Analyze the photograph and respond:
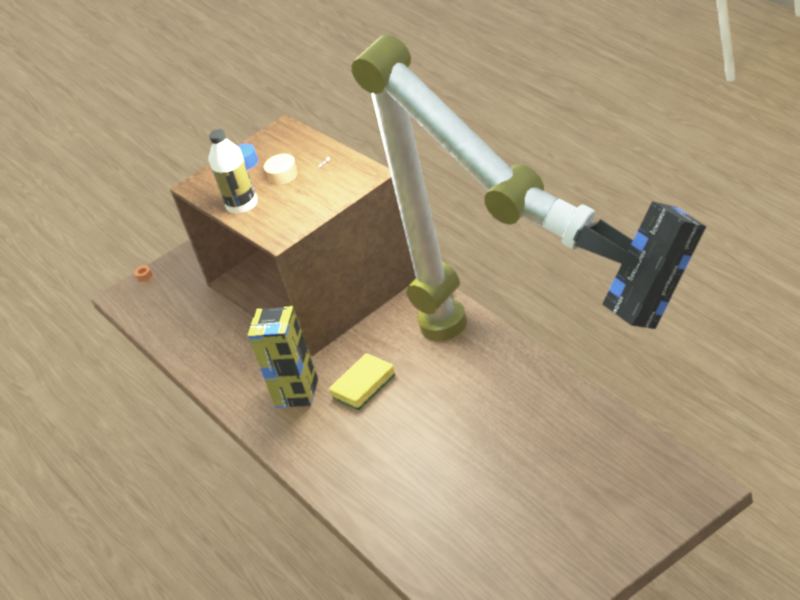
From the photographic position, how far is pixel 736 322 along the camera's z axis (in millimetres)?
4240

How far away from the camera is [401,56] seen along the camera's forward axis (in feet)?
9.38

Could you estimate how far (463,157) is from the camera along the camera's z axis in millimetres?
2833

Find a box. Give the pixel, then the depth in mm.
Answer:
(655, 266), 2735 mm

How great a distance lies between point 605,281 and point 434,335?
133.8 centimetres

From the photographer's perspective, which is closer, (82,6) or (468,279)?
(468,279)

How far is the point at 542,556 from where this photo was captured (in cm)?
277.4

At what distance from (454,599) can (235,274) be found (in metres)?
1.05

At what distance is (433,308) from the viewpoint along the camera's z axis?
3185 mm

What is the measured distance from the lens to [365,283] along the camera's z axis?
3.31 meters

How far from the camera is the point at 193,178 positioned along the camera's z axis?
11.140ft

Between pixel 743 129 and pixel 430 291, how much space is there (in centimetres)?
197.7

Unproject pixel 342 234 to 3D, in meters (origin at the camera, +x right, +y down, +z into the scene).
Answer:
(-0.110, -0.125, 3.219)

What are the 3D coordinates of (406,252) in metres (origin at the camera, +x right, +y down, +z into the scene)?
(0.013, -0.094, 3.349)

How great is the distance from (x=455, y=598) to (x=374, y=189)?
2.813ft

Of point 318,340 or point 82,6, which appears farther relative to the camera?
point 82,6

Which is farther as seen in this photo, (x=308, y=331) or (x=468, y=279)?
(x=468, y=279)

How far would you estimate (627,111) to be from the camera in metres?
5.04
